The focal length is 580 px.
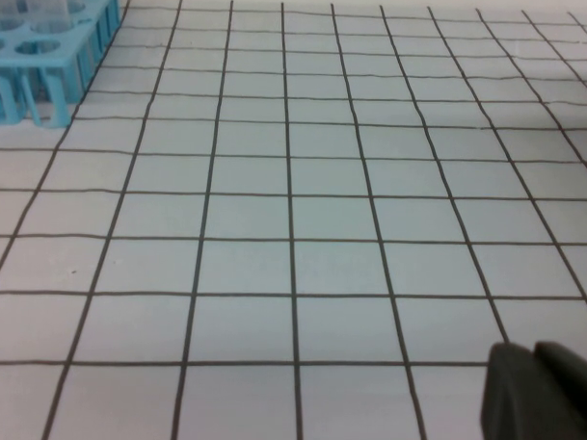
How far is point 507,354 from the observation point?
0.346 feet

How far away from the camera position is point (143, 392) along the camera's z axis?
23.4cm

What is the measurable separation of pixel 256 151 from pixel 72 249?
0.128 m

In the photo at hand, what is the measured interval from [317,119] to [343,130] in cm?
2.1

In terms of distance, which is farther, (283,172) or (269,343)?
(283,172)

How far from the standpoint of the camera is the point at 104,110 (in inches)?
15.34

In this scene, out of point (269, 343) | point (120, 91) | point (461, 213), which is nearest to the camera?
point (269, 343)

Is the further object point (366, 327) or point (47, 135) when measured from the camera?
point (47, 135)

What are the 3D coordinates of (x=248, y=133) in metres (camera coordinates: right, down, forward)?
(-0.030, -0.057, 0.381)

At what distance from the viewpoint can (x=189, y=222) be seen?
0.311 metres

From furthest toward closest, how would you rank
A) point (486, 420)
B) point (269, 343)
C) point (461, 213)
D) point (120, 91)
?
point (120, 91) > point (461, 213) > point (269, 343) > point (486, 420)

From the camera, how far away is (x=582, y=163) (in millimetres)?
378

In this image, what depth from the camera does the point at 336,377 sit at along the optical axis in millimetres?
245

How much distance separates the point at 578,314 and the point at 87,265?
238 mm

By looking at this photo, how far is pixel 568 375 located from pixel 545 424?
0.018m

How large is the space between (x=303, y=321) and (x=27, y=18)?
10.41 inches

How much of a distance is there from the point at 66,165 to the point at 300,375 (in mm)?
193

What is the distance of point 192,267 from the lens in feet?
0.941

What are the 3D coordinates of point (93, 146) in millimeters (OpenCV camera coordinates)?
(-122, -45, 357)

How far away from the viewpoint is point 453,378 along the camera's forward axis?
24.9cm

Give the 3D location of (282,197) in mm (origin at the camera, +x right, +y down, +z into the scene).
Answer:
(-6, -13, 333)

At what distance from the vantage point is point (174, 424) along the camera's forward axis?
8.83 inches

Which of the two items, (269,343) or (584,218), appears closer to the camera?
(269,343)
